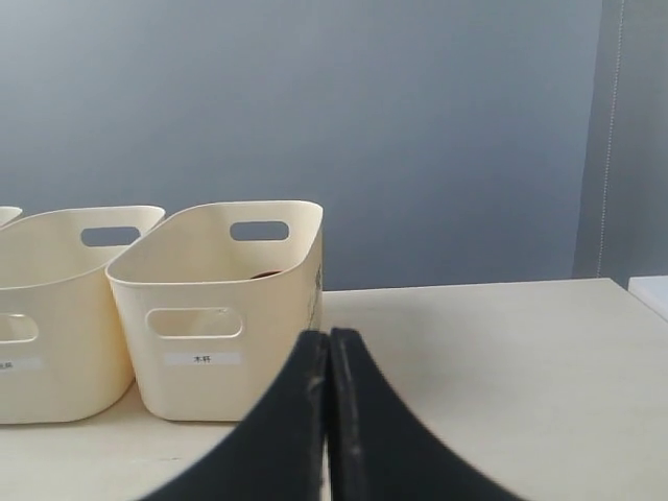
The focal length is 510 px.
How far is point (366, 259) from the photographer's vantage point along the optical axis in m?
1.021

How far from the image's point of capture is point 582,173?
97.5cm

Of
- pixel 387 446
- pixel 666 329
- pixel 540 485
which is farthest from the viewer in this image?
pixel 666 329

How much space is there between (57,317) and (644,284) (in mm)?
664

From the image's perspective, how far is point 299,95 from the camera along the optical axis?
2.999 ft

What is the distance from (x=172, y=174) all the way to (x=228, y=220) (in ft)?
1.186

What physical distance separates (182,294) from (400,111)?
63.1cm

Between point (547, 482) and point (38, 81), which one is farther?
point (38, 81)

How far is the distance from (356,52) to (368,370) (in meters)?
0.863

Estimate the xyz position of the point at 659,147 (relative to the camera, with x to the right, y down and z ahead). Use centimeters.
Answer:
(51.7, -12.9, 82.2)

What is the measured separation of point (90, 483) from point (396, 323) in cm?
35.1

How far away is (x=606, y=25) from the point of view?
879mm

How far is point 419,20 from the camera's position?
2.892ft

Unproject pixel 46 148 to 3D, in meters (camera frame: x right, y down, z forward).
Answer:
(-0.515, -0.145, 0.936)

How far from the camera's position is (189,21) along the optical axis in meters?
0.870

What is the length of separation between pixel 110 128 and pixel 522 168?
75.7 centimetres

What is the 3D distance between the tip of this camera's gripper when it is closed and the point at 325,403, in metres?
0.028

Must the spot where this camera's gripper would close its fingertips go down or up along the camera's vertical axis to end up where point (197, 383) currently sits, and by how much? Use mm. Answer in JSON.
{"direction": "down", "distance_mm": 102}

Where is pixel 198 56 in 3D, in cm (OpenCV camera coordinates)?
(-22.9, -29.6, 88.9)

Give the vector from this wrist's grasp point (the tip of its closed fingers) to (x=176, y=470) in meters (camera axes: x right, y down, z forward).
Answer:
(-0.124, 0.162, 0.297)

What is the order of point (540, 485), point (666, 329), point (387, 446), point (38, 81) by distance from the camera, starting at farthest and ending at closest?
point (38, 81) → point (666, 329) → point (540, 485) → point (387, 446)

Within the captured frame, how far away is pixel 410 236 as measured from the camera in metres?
1.006

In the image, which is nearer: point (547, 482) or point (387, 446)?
point (387, 446)

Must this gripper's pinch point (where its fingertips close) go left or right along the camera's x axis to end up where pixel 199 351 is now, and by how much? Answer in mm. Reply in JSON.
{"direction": "left", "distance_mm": 111}

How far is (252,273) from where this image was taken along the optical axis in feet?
2.162

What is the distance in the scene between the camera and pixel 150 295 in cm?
41.4

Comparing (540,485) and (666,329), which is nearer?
(540,485)
